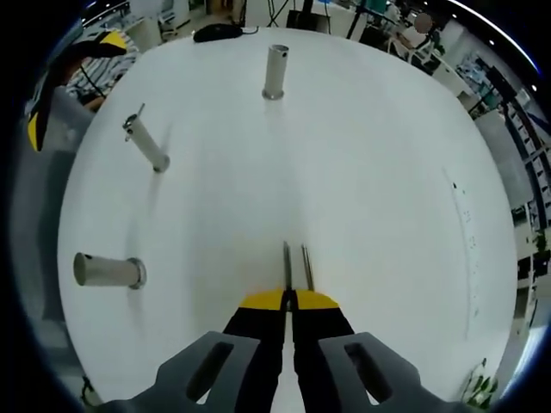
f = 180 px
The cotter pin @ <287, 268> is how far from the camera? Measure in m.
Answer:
About 0.128 metres.
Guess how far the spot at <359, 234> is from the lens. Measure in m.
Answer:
About 0.144 metres.
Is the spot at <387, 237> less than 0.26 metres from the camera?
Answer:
Yep.
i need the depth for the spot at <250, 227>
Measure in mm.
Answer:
About 133 millimetres.
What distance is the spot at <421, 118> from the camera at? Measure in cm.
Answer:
About 23.1 centimetres.
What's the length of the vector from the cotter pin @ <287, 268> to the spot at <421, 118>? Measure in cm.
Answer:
About 33.9 centimetres.
